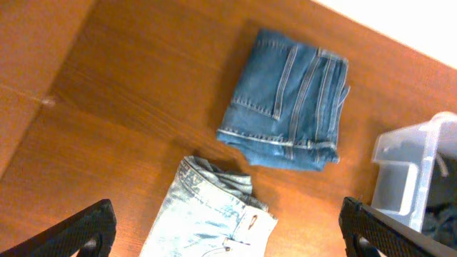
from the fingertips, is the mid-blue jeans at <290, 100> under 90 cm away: Yes.
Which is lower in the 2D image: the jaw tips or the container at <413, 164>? The jaw tips.
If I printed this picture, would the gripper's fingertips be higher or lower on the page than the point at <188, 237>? Higher.
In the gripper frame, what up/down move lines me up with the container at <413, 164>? 15.3 cm down.
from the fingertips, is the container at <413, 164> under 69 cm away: Yes.
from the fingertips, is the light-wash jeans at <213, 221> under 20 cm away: No.
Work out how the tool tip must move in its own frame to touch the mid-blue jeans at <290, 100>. 11.3 cm right / 6.9 cm down / 33.8 cm forward.
